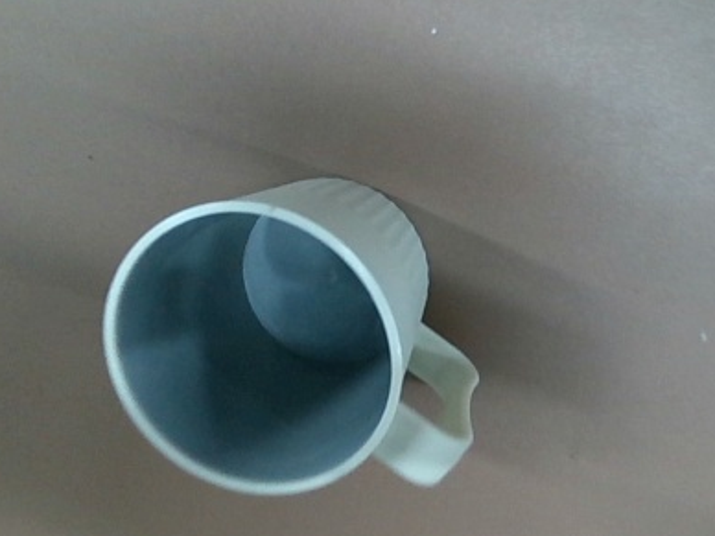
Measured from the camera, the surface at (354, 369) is 28 centimeters away.
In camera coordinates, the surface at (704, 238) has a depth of 25 centimeters.
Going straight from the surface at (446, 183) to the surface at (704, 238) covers 9 centimeters.
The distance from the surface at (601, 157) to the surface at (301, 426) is 14 centimeters.
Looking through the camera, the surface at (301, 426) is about 23 centimeters away.
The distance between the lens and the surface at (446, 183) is 26 centimeters.
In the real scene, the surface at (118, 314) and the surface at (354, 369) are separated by 10 centimeters, point to point.
